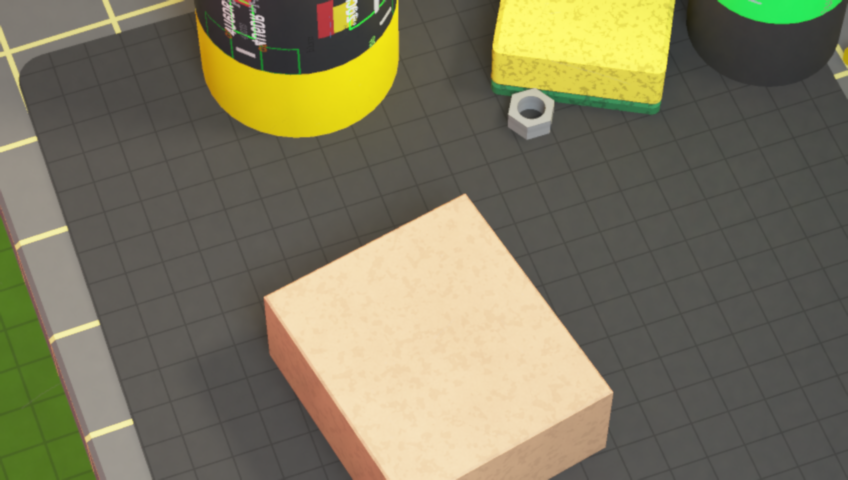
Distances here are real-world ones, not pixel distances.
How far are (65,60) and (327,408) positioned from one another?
0.200 meters

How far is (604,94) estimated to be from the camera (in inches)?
36.09

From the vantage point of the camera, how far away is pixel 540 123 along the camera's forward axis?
91.1 cm

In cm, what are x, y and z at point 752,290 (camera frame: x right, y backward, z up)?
(12.0, -88.2, -1.8)

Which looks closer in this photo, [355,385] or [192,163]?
[355,385]

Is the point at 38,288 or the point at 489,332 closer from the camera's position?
the point at 489,332

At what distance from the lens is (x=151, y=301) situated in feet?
2.885

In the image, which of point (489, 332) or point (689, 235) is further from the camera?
point (689, 235)

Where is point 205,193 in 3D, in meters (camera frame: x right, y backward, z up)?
(-0.082, -0.904, 0.017)

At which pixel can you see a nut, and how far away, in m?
(535, 103), 0.922 m

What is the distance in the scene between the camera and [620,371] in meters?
0.864

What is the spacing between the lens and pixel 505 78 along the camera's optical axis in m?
0.918

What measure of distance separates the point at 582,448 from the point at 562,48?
0.520 ft

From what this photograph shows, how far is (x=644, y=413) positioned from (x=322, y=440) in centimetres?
11.4

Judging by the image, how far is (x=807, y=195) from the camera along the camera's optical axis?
2.967 feet

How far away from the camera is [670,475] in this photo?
84.2cm

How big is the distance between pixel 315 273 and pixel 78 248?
0.105 m

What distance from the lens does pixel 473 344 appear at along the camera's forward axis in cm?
82.2
